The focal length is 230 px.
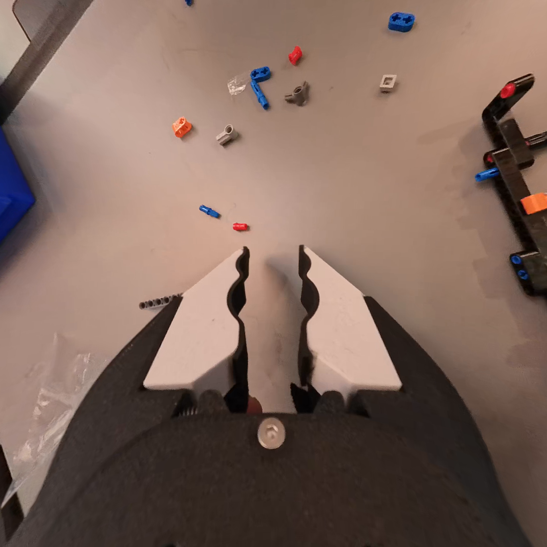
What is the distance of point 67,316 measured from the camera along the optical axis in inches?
8.85

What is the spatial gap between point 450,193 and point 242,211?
0.136 metres

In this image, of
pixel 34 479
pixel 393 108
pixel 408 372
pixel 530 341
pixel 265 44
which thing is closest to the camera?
pixel 408 372

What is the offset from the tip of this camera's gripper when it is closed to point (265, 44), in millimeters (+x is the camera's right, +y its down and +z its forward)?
(-6, -162, 27)

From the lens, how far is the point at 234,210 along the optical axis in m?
0.178

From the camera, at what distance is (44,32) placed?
260 millimetres

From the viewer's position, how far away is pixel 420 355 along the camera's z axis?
70 millimetres

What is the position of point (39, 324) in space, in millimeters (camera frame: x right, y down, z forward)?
(-240, 53, 236)

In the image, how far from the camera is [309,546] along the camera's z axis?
0.036 m

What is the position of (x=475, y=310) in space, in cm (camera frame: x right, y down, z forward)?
(11.5, 2.1, 13.0)

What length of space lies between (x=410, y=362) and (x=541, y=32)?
8.00 inches

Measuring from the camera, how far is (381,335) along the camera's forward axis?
0.250 ft

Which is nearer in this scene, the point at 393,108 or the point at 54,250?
the point at 393,108

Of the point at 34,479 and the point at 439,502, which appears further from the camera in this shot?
the point at 34,479

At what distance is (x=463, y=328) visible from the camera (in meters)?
0.131

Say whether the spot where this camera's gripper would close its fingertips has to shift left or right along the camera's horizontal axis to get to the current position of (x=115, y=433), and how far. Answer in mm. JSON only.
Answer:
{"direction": "left", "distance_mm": 36}

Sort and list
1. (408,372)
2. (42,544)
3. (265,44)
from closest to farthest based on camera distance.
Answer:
(42,544)
(408,372)
(265,44)

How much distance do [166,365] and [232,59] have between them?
9.20 inches

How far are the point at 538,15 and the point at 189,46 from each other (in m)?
0.239

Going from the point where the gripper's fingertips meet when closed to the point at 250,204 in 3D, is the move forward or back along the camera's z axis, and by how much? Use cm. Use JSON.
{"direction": "forward", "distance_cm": 2.3}

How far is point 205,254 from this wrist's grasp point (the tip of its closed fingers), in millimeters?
63

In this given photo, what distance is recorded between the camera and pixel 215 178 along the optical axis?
0.608 feet

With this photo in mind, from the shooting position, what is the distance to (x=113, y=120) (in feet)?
0.726

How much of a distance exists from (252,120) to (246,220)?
0.079 metres

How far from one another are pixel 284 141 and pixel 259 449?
18.2cm

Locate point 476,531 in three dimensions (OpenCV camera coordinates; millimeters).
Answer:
(33, 42, 38)

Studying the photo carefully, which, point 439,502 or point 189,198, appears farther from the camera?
point 189,198
